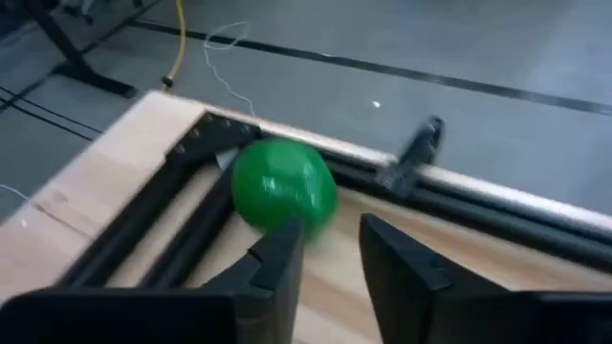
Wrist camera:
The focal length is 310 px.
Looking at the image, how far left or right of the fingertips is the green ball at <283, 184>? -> Left by 2.6 cm
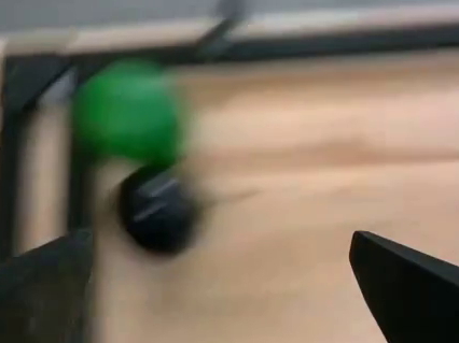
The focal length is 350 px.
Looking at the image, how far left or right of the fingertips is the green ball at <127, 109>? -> Left by 6.5 cm
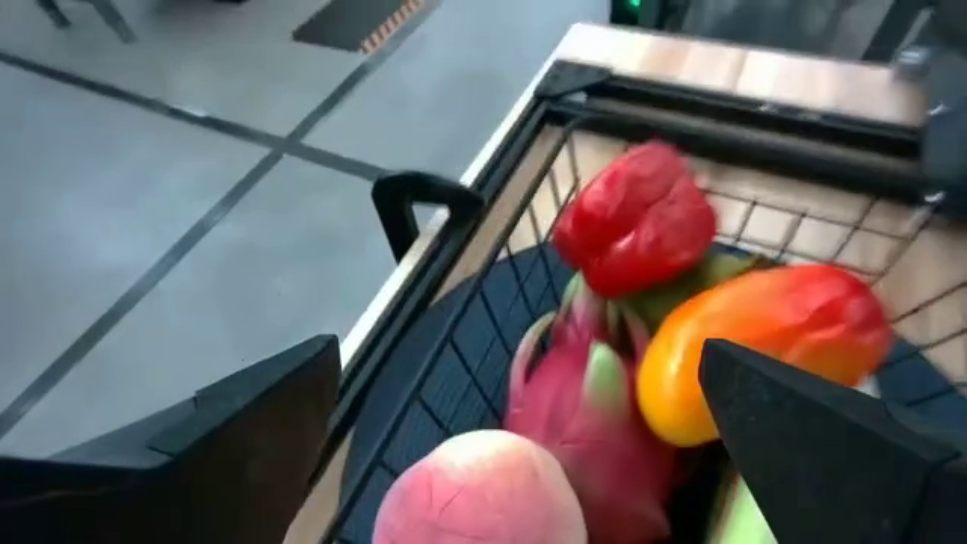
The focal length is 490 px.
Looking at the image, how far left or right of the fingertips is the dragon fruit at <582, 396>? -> Right by 3.1 cm
